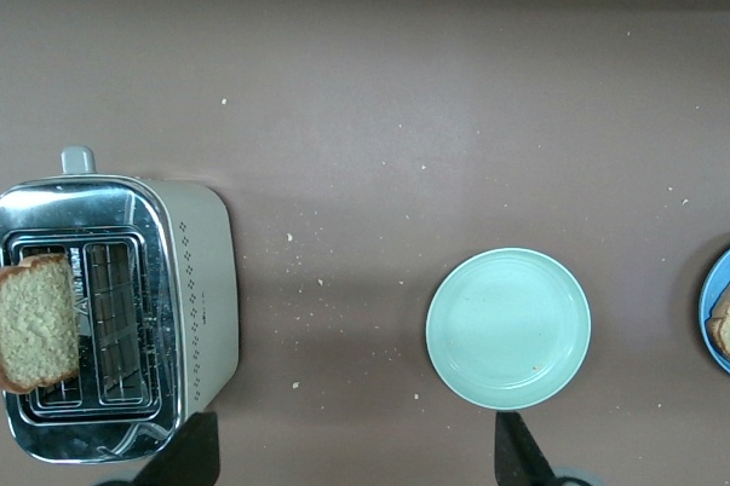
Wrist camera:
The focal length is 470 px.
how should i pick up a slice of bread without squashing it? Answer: grip it lightly by the crusts
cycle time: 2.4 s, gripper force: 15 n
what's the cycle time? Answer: the cycle time is 2.4 s.
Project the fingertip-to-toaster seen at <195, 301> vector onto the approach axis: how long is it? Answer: 26.7 centimeters.
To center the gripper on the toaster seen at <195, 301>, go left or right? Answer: Left.
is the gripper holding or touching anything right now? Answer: nothing, it looks empty
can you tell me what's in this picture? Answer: a toaster with a slice of bread on top sits on a brown, crumb-covered surface, with an empty mint green plate and part of a blue plate with bread to the right.
